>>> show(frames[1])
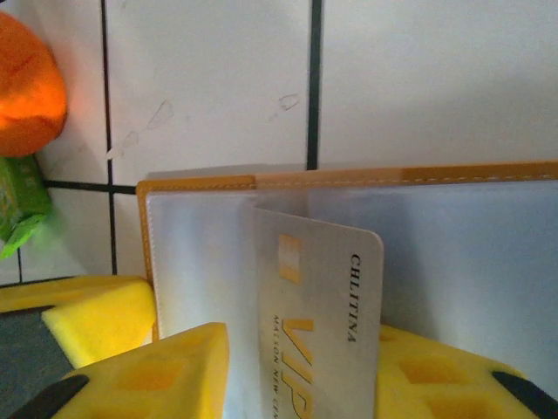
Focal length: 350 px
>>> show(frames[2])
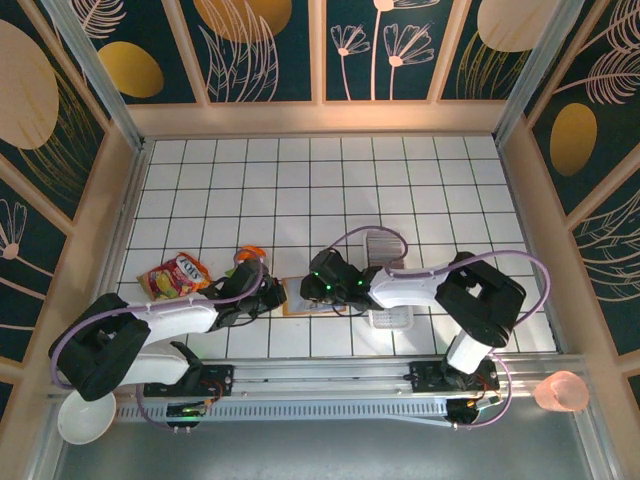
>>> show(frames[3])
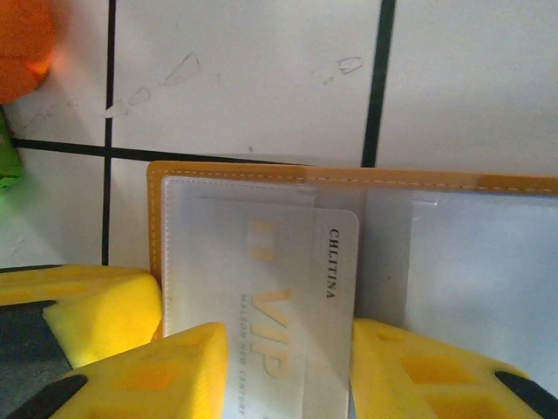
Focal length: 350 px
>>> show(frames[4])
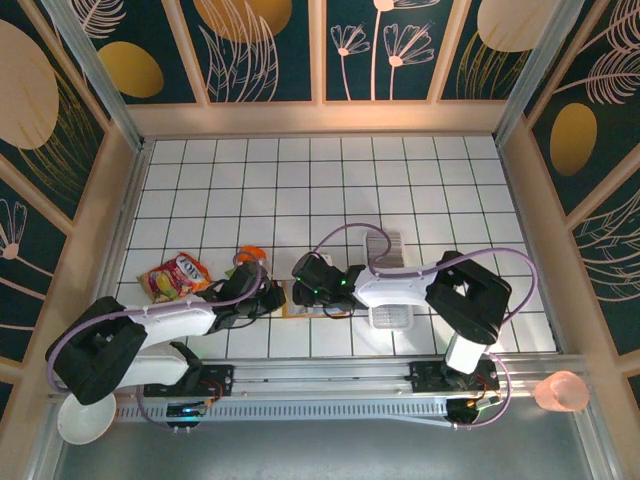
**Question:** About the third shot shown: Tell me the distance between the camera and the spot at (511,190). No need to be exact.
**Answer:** 77 mm

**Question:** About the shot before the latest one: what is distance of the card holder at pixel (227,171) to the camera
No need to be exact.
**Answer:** 106 mm

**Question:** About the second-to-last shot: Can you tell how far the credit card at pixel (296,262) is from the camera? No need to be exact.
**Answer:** 93 mm

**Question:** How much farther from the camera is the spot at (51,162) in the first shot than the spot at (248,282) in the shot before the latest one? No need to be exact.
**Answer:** 78 mm

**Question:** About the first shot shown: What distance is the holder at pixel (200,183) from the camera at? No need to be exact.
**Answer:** 122 mm

